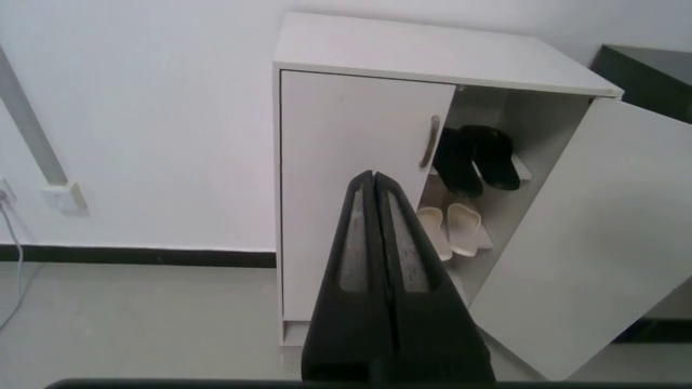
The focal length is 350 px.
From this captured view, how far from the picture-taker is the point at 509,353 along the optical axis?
0.97 metres

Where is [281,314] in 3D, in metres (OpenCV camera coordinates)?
(-0.140, 0.258, 0.787)

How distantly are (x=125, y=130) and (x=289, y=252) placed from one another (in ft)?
1.54

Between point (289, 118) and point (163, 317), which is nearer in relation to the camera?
point (289, 118)

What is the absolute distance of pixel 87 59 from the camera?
2.238 ft

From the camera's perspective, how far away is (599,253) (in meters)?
0.61

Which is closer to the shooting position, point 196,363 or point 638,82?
point 638,82

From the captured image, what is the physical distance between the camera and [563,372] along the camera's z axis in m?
0.76

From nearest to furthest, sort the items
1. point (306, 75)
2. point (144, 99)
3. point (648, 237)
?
point (306, 75), point (648, 237), point (144, 99)

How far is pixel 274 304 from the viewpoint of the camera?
99.4 centimetres

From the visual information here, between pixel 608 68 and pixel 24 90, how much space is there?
3.823 ft

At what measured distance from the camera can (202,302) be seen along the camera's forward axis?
98.2 centimetres

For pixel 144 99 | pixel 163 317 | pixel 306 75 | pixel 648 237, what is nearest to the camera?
pixel 306 75

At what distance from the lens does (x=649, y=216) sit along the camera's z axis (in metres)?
0.54

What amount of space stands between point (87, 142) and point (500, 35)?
89.5 cm

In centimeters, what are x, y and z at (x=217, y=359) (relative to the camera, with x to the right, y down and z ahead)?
(-31.6, 40.0, 88.1)

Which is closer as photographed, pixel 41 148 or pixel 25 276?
pixel 41 148

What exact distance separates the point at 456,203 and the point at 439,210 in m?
0.06

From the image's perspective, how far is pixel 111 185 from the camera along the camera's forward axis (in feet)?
2.85

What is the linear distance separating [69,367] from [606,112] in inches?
47.27

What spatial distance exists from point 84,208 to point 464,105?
37.98 inches

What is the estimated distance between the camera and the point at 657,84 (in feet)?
1.99

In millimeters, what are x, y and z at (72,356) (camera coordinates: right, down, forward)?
(-660, 383, 861)
